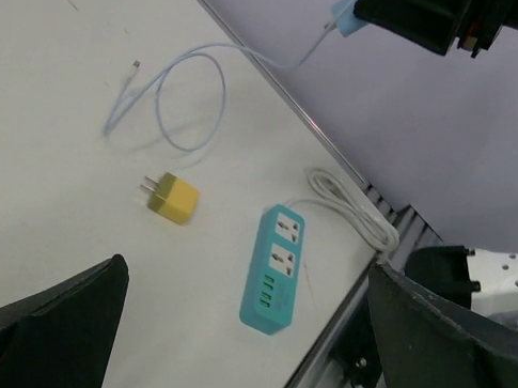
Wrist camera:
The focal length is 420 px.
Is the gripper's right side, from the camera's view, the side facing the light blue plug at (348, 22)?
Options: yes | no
yes
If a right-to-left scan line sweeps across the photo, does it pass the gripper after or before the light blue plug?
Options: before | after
after
